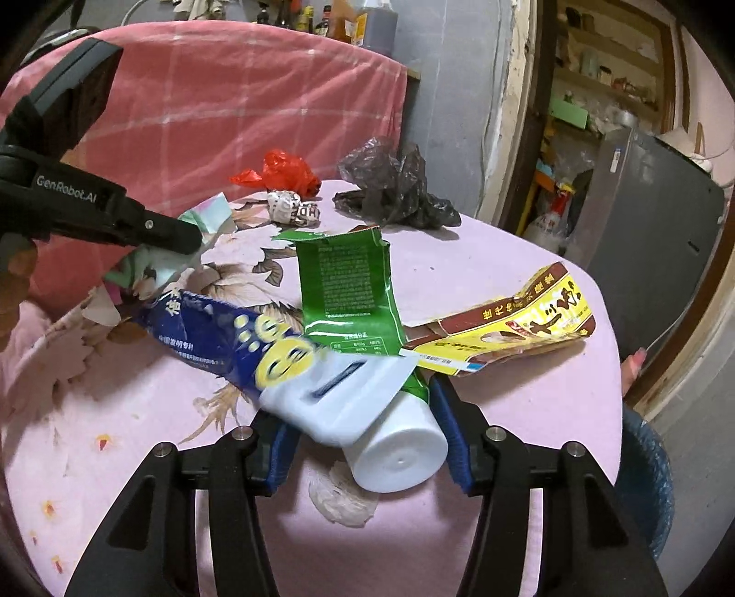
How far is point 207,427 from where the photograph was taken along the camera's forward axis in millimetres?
105

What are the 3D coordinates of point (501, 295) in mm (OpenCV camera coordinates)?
(109, -9, 207)

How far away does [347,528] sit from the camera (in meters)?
0.08

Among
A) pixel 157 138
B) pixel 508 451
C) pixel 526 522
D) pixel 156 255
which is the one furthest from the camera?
pixel 157 138

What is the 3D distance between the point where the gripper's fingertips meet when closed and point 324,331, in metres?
0.04

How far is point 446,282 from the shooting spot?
0.21 m

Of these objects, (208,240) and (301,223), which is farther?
(301,223)

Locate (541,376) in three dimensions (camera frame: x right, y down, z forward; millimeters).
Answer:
(103, 41, 138)

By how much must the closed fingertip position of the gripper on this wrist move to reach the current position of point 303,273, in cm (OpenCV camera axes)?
(-3.3, -5.3, 1.6)

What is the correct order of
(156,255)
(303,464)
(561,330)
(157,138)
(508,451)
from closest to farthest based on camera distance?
(508,451), (303,464), (156,255), (561,330), (157,138)

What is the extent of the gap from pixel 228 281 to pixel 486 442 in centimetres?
17.6

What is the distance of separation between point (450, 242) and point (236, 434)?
0.866 ft

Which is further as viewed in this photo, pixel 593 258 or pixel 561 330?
pixel 593 258

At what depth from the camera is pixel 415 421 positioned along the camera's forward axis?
82 millimetres

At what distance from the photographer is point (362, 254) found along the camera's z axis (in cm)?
14.3

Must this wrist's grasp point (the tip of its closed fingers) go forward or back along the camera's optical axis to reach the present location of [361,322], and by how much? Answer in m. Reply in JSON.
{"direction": "forward", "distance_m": 0.020}

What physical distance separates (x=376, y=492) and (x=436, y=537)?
0.03m

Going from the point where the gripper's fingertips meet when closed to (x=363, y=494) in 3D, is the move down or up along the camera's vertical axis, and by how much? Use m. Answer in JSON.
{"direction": "down", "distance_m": 0.036}

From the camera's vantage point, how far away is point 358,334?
0.14m

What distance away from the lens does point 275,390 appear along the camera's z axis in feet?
0.29

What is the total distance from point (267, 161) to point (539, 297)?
0.30m

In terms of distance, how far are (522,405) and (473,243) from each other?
0.673 ft

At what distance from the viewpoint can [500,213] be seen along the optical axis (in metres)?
0.61

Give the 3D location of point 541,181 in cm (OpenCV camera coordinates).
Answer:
(87.8, -62.1, 109.8)

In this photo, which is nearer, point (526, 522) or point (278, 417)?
point (526, 522)

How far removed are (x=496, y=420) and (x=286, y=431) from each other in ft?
0.31

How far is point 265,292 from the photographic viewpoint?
0.17m
